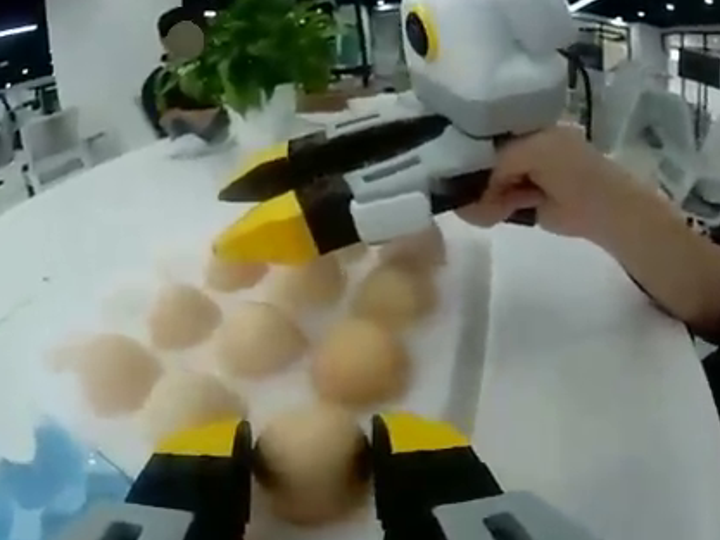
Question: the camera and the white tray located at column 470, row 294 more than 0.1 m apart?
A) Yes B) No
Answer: A

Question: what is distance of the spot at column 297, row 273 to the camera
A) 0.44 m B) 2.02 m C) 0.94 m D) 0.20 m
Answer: D

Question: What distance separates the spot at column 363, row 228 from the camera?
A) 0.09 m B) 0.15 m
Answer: B

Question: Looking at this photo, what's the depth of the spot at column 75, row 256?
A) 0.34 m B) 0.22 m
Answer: A

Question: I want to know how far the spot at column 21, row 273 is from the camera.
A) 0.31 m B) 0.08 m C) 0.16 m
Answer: A

